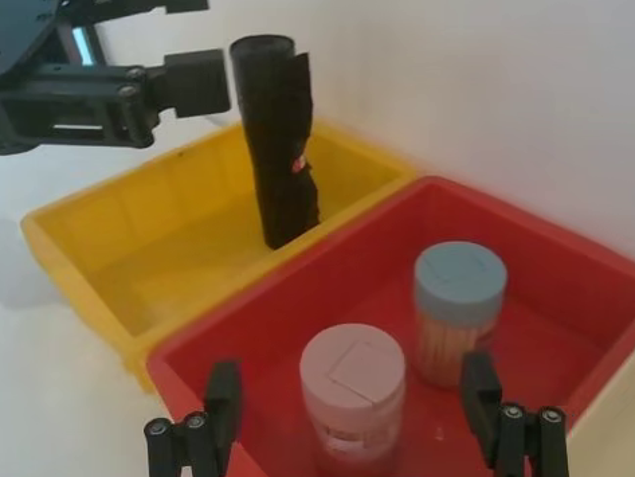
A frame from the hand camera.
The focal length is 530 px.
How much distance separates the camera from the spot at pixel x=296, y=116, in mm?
360 mm
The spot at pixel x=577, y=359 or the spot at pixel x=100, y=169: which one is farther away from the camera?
The spot at pixel x=100, y=169
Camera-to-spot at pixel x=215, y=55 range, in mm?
162 mm
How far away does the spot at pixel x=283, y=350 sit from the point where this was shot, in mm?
343 mm
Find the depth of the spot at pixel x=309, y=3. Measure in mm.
430 mm
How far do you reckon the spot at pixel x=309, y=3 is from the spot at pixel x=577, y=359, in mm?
332 mm
